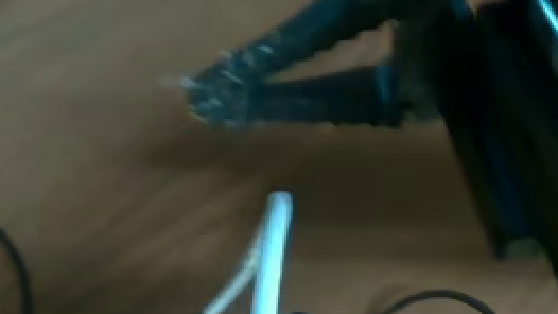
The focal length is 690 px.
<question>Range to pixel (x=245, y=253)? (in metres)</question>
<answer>0.424</answer>
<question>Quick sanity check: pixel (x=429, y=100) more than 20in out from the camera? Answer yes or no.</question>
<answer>No.</answer>
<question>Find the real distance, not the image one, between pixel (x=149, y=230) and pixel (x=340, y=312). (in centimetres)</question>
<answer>12.5</answer>
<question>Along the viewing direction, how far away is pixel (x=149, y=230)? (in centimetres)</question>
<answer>42.7</answer>
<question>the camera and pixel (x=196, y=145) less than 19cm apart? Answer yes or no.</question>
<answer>No.</answer>
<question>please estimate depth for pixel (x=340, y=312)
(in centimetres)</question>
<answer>40.8</answer>
